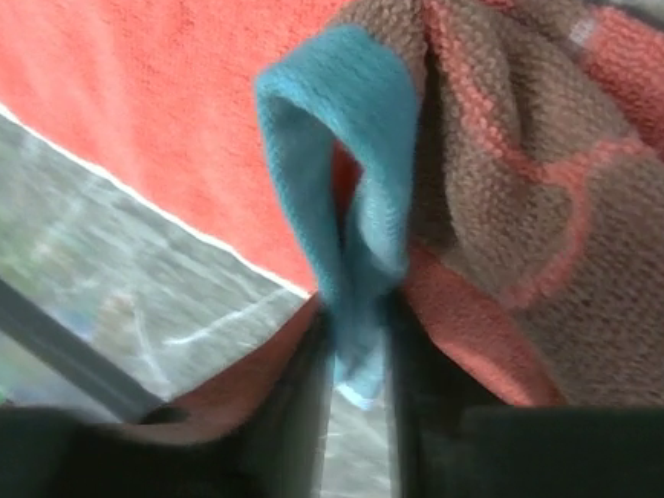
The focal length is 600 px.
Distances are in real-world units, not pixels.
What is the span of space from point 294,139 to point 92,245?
0.216m

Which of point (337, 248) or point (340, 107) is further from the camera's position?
point (337, 248)

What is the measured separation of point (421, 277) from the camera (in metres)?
0.129

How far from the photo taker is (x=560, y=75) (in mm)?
87

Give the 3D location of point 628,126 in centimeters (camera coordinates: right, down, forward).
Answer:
(4.5, -1.9, 8.7)

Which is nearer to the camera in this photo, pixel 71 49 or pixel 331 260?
pixel 331 260

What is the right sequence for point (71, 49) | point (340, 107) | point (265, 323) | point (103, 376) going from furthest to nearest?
point (103, 376) → point (265, 323) → point (71, 49) → point (340, 107)

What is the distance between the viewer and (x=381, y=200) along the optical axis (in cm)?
9.6

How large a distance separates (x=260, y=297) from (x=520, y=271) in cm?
14.4

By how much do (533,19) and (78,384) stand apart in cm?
51.0

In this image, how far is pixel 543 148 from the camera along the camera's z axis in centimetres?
8.8

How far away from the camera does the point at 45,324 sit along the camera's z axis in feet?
1.460

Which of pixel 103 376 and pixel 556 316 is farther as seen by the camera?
pixel 103 376

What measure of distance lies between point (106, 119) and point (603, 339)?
0.150 metres

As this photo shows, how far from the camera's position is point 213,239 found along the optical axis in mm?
197

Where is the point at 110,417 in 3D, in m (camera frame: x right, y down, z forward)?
(-0.190, 0.146, 0.539)

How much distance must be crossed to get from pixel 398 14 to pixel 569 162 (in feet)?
0.109

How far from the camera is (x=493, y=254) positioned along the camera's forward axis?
96 millimetres

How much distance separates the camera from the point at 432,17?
0.086 m

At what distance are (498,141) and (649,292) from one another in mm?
32

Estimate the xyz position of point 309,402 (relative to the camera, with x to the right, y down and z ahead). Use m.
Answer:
(-0.004, 0.025, 0.101)

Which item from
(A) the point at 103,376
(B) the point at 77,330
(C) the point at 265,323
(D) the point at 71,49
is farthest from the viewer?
(A) the point at 103,376

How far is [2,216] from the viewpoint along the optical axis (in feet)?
1.094
